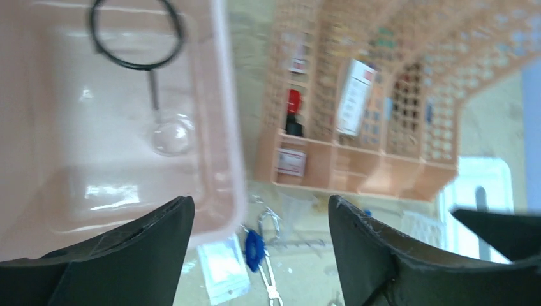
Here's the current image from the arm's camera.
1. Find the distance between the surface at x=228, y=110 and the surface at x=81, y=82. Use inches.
8.6 inches.
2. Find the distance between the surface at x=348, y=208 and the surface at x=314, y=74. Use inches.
14.6 inches.
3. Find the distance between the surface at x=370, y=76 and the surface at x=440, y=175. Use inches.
8.5 inches.
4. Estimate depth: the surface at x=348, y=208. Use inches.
4.6 inches.
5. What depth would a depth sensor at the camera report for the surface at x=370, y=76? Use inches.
17.1 inches.
